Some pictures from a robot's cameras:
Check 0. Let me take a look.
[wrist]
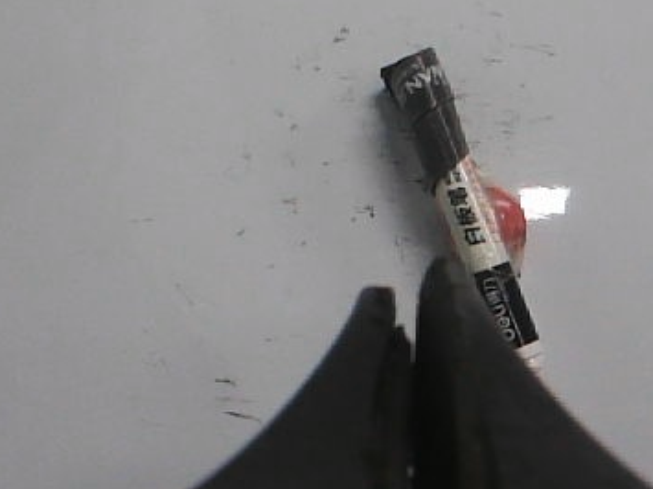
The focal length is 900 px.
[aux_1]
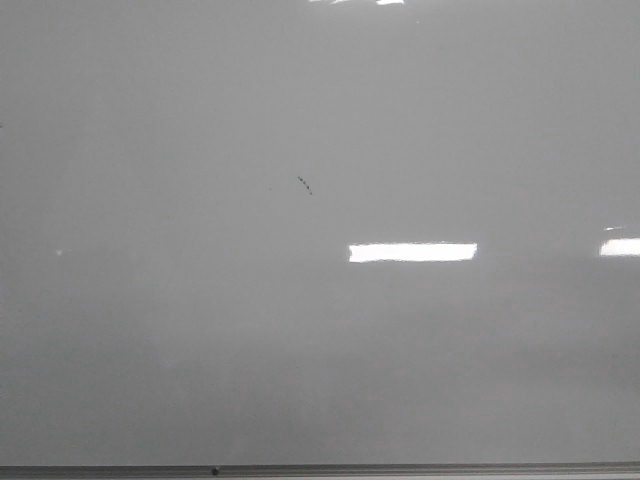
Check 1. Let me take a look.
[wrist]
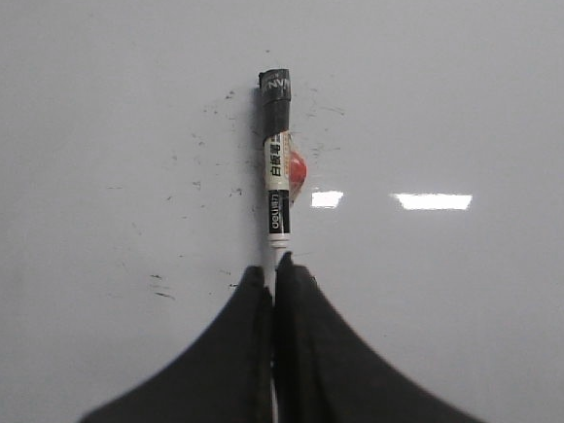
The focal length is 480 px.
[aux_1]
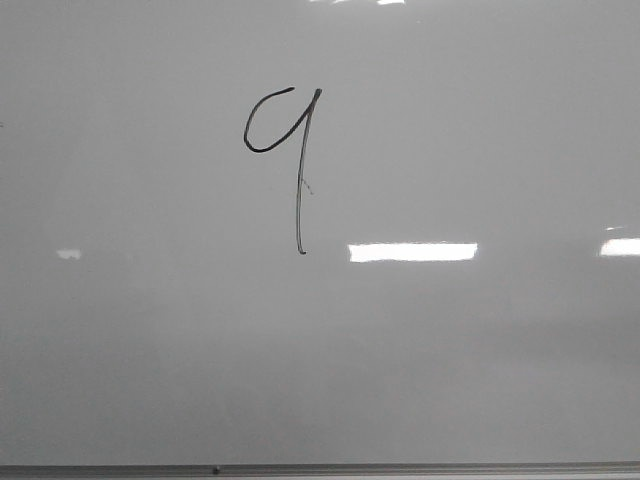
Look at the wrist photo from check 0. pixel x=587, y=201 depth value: 32.6 cm
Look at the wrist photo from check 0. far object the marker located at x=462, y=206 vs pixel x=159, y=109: Pixel x=159, y=109
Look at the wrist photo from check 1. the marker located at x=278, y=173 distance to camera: 29.3 cm
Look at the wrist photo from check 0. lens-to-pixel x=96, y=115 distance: 35.8 cm
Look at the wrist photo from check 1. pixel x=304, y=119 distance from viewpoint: 33.4 cm
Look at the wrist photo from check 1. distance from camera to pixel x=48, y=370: 32.8 cm
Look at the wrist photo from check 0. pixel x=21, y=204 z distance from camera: 36.1 cm
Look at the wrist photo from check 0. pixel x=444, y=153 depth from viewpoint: 30.7 cm
